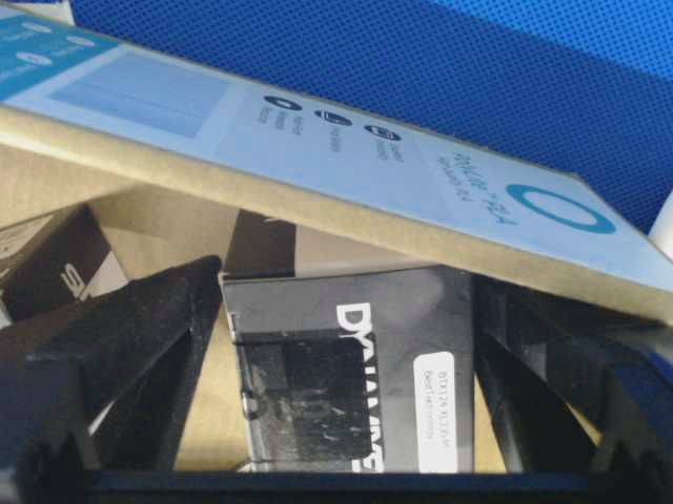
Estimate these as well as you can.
How much distance separates the camera from the box at (351, 369)? A rough figure will do. Use a full sentence. From the lens, the box at (351, 369) is about 145 mm away.
Is the point at (137, 258) or is the point at (178, 185) the farther one from the camera? Use a full sentence. When the point at (137, 258) and the point at (178, 185) are compared by camera distance, the farther is the point at (137, 258).
Along the viewing direction, how far away is the point at (529, 239)? A rough figure will do. Use a full sentence. The point at (529, 239) sits 117 mm from the camera.
